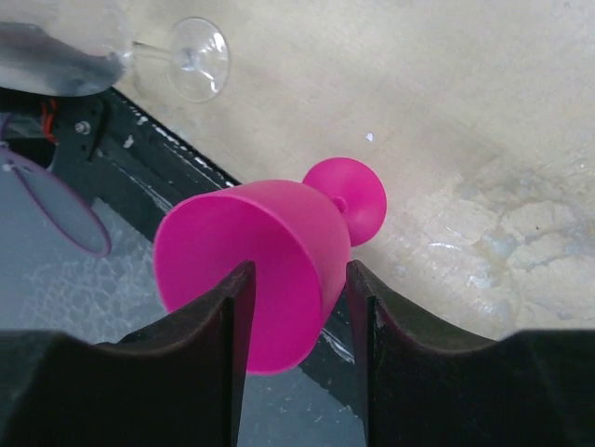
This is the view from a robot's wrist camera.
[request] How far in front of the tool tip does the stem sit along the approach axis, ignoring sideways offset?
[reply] 255 mm
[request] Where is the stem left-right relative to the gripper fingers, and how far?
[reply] left by 146 mm
